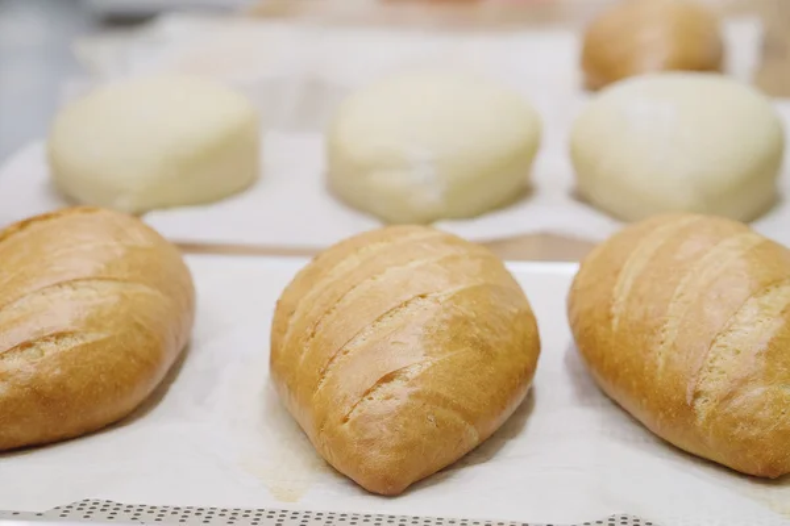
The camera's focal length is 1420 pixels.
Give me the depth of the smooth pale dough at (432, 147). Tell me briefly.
Roughly 0.939 meters from the viewpoint.
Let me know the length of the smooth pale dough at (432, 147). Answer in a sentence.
It's about 0.140 meters long.
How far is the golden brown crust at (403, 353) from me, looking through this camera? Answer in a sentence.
It's roughly 0.677 meters from the lens.
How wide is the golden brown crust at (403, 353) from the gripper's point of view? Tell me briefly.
0.125 meters or so.
